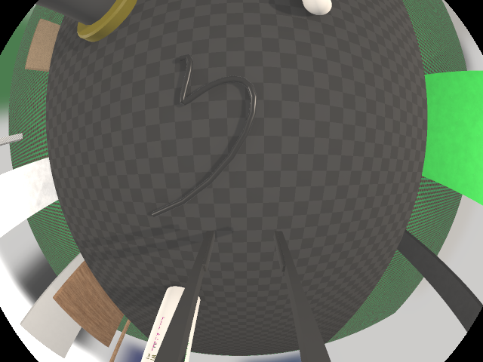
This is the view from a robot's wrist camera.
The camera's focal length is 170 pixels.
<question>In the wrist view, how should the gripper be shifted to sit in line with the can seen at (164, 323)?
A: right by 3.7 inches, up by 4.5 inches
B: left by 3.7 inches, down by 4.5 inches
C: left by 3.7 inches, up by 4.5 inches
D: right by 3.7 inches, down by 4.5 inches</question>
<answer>B: left by 3.7 inches, down by 4.5 inches</answer>
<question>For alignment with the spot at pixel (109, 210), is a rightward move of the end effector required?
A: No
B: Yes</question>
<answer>A: No</answer>
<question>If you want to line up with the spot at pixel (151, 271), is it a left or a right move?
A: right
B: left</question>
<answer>B: left</answer>
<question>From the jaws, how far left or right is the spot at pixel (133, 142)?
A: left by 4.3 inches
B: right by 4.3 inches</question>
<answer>A: left by 4.3 inches</answer>
